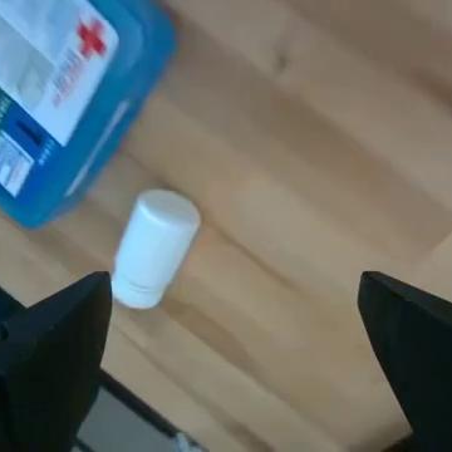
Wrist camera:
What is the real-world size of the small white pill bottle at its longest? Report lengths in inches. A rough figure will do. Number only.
3
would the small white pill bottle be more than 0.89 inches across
Yep
